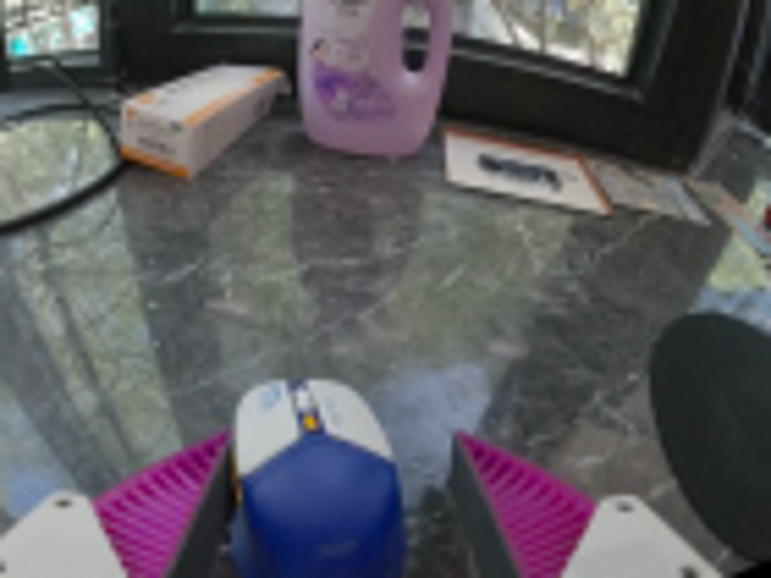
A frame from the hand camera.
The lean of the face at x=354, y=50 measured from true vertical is 1°.
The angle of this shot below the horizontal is 42°.
